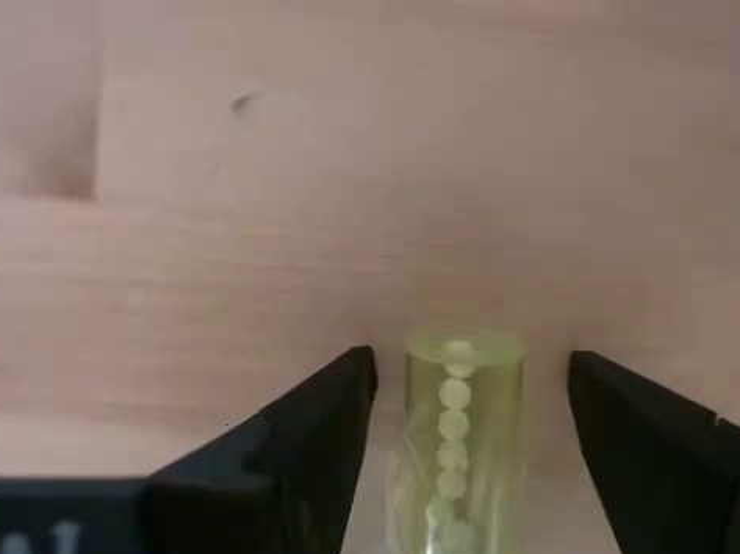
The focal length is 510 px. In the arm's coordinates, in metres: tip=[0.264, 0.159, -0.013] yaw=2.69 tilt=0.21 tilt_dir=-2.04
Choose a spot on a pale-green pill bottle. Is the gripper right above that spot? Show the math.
Pale-green pill bottle: at (460, 431)
Where the gripper would land: (476, 370)
Gap right in the image ~ -0.004 m
Gap up in the image ~ -0.012 m
Image right, in the arm's axes = (cos(yaw), sin(yaw)) = (cos(2.69), sin(2.69)) = (-0.900, 0.436)
Image up, in the arm's axes = (-sin(yaw), cos(yaw)) = (-0.436, -0.900)
Move = gap right * image right + gap up * image up = -0.004 * (-0.900, 0.436) + (-0.012) * (-0.436, -0.900) = (0.009, 0.009) m
New position = tip + move = (0.264, 0.159) + (0.009, 0.009) = (0.273, 0.168) m
Length of the move = sqrt(0.009**2 + 0.009**2) = 0.013 m
Lined up (within 0.02 m)? 0.013 < 0.02, so yes
